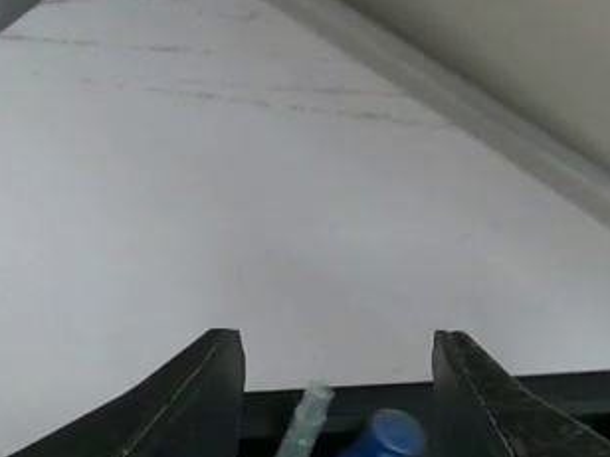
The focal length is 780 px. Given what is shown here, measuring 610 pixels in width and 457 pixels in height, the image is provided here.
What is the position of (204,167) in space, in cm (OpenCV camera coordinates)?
(-5.6, -3.5, 45.0)

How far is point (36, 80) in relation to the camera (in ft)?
1.52

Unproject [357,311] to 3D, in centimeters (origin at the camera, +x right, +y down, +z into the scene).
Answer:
(2.9, 4.5, 41.8)

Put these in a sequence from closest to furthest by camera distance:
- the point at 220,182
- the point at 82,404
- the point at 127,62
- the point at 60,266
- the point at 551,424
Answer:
the point at 551,424 < the point at 82,404 < the point at 60,266 < the point at 220,182 < the point at 127,62

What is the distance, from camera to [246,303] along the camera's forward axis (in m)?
0.41

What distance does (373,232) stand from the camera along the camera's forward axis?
0.44 meters

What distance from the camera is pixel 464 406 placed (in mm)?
102

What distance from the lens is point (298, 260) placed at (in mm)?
429

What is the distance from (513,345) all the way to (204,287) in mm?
171

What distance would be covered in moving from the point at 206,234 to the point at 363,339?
0.338 ft

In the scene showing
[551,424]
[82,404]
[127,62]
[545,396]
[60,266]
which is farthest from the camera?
[127,62]

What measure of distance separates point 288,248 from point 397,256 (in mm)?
62

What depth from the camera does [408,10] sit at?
517mm

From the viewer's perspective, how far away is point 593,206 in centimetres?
47.3

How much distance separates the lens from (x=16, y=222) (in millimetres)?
421

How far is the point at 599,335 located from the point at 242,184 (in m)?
0.22

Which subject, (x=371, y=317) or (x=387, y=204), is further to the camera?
(x=387, y=204)

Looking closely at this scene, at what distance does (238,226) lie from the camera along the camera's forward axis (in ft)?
1.42

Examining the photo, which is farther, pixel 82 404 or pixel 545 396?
pixel 82 404

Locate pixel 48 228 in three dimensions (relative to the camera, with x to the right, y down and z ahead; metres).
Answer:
(-0.135, 0.000, 0.421)

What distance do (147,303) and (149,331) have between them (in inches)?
0.60

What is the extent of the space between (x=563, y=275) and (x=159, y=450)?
0.39m

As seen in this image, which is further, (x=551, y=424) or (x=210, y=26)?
(x=210, y=26)
